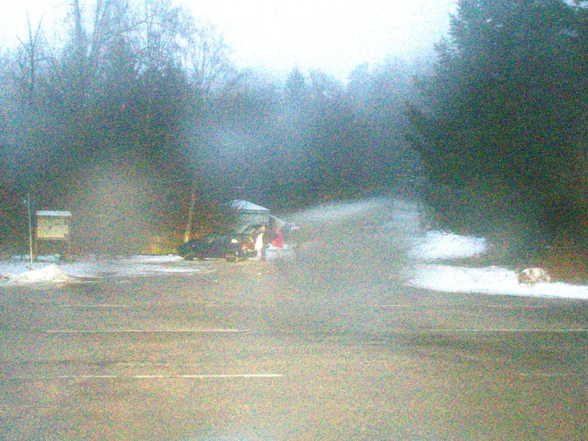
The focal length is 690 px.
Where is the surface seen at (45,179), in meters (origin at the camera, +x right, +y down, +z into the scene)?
(-11.71, -1.82, 32.23)

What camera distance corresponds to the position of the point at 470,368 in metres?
7.98

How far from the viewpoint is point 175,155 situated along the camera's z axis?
118 ft

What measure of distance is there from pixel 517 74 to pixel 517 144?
10.3ft

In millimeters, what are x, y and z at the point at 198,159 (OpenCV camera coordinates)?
(-5726, -3452, 41218)

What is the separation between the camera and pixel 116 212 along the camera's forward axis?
116 feet

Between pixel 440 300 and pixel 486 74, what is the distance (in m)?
22.8

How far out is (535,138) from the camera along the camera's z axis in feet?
116

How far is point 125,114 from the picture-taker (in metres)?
33.4

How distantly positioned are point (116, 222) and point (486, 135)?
19092mm

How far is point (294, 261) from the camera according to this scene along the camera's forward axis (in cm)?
3573

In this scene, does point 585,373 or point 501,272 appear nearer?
point 585,373

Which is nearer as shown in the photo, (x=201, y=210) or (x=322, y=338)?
(x=322, y=338)

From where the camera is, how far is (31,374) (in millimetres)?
7387

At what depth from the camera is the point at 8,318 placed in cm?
1198

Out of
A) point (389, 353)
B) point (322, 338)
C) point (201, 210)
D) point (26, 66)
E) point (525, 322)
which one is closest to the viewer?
point (389, 353)

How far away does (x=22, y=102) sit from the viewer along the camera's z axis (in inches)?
1279

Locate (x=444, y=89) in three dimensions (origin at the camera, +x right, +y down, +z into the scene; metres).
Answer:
(8.17, -6.84, 37.90)

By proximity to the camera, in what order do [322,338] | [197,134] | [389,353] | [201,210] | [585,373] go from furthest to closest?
[201,210] > [197,134] > [322,338] > [389,353] > [585,373]

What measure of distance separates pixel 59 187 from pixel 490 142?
853 inches

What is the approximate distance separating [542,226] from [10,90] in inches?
1158

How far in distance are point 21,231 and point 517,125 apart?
2290 cm

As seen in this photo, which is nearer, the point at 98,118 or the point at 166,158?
the point at 98,118
